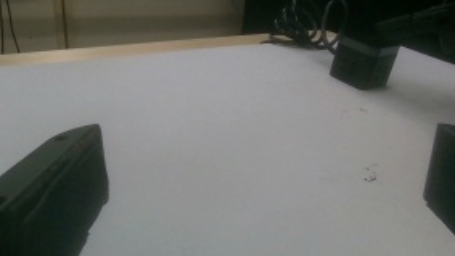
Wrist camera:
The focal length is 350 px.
the dark grey power adapter at pixel (364,63) - width (centimetres) = 7
the dark grey power adapter at pixel (364,63) z distance from camera (centimetres) = 43
